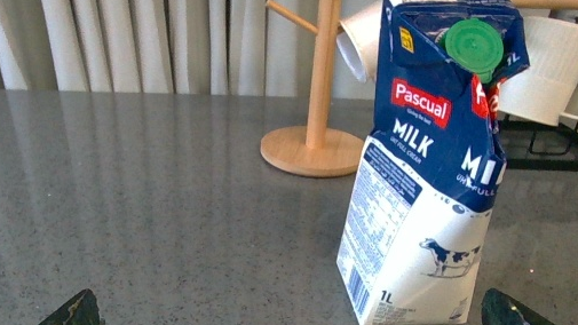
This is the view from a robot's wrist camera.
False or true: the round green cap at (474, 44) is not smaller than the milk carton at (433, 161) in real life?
false
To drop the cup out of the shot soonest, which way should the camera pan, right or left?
left
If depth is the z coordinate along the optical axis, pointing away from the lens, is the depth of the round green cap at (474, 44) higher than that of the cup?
no
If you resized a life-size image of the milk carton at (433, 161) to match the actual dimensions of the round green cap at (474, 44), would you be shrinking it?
yes
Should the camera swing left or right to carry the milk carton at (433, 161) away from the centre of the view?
left
